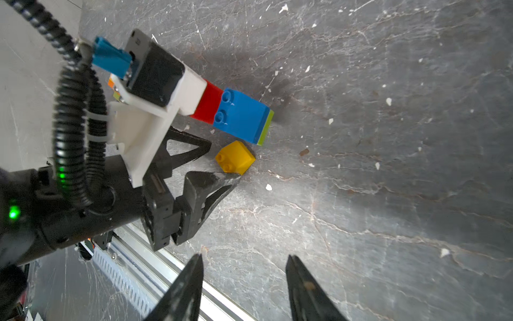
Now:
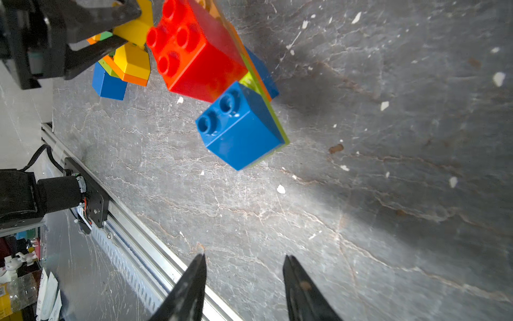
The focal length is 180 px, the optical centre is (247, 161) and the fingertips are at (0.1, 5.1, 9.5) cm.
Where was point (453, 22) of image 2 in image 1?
[360, 71]
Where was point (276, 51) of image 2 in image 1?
[259, 90]
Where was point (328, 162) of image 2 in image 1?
[300, 162]
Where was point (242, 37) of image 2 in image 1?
[234, 81]
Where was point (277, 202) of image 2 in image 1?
[266, 198]
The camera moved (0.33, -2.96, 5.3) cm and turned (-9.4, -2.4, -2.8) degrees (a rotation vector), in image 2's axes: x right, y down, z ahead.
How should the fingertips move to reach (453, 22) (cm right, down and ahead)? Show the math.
In image 1: (360, 71)
Lens distortion: small
Corrected for the turn = (360, 71) rotated by (9.4, 2.4, 2.8) degrees = (389, 34)
Shift in x = 389 − 453 = -64 px
Pixels from centre = 389 − 247 = 142 px
Depth = (focal length × move right − pixels from centre × move ahead) / shift = (180 × 0.33 − 142 × 5.3) / (-64) = (59.4 − 752.6) / (-64) = -693.2 / (-64) = 10.8 cm
Right of the camera ≈ 12.4 cm
Down from the camera ≈ -7.7 cm
Offset = (right, down, depth) − fingertips = (12.4, -7.7, 10.8) − (0.1, 5.1, 9.5) = (12.3, -12.8, 1.3) cm
Is that point where the fingertips would close? no
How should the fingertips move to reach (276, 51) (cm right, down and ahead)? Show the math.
In image 1: (259, 90)
Lens distortion: small
Corrected for the turn = (259, 90) rotated by (9.4, 2.4, 2.8) degrees = (272, 54)
Shift in x = 272 − 276 = -4 px, too small to triangulate
Depth by eye ≈ 16.1 cm
Right of the camera ≈ 2.7 cm
Down from the camera ≈ -9.1 cm
Offset = (right, down, depth) − fingertips = (2.7, -9.1, 16.1) − (0.1, 5.1, 9.5) = (2.6, -14.2, 6.6) cm
Is that point where the fingertips would close? no
